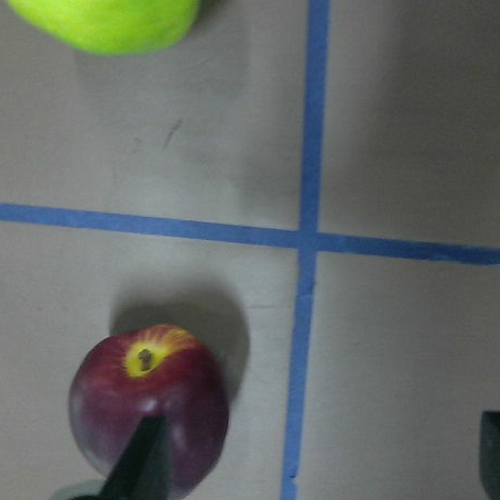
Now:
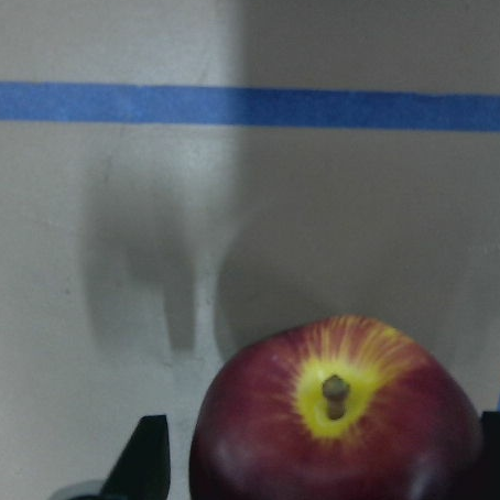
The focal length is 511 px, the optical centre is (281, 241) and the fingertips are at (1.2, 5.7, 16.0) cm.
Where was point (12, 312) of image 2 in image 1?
[10, 317]
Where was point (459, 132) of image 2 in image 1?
[242, 244]
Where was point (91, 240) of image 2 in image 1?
[52, 283]
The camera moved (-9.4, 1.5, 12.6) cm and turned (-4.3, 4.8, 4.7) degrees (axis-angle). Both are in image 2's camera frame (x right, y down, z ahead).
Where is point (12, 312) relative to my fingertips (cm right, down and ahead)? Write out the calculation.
Same point in image 1: (10, 317)
Lens distortion: small
Corrected for the turn = (10, 317) rotated by (4.3, -4.8, -4.7) degrees = (-38, 305)
Shift in x = -38 − 12 = -50 px
Pixels from centre = -38 − 281 = -319 px
Depth = (focal length × move right − pixels from centre × move ahead) ÷ shift = (511 × (-9.4) − (-319) × 12.6) ÷ (-50) = (-4803.4 − (-4019.4)) ÷ (-50) = -784 ÷ (-50) = 15.7 cm
Right of the camera = (x − centre x) × depth ÷ focal length = (12 − 281) × 15.7 ÷ 511 = -8.3 cm
Down from the camera = (y − centre y) × depth ÷ focal length = (312 − 241) × 15.7 ÷ 511 = 2.2 cm
From the fingertips = (right, down, depth) − fingertips = (-8.3, 2.2, 15.7) − (1.2, 5.7, 16.0) = (-9.5, -3.5, -0.3) cm
Between the fingers? no
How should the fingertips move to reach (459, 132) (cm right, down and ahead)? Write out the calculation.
Same point in image 1: (242, 244)
Lens distortion: small
Corrected for the turn = (242, 244) rotated by (4.3, -4.8, -4.7) degrees = (197, 210)
Shift in x = 197 − 459 = -262 px
Pixels from centre = 197 − 281 = -84 px
Depth = (focal length × move right − pixels from centre × move ahead) ÷ shift = (511 × (-9.4) − (-84) × 12.6) ÷ (-262) = (-4803.4 − (-1058.4)) ÷ (-262) = -3745 ÷ (-262) = 14.3 cm
Right of the camera = (x − centre x) × depth ÷ focal length = (459 − 281) × 14.3 ÷ 511 = 5.0 cm
Down from the camera = (y − centre y) × depth ÷ focal length = (132 − 241) × 14.3 ÷ 511 = -3.1 cm
From the fingertips = (right, down, depth) − fingertips = (5.0, -3.1, 14.3) − (1.2, 5.7, 16.0) = (3.8, -8.8, -1.7) cm
Between the fingers? no
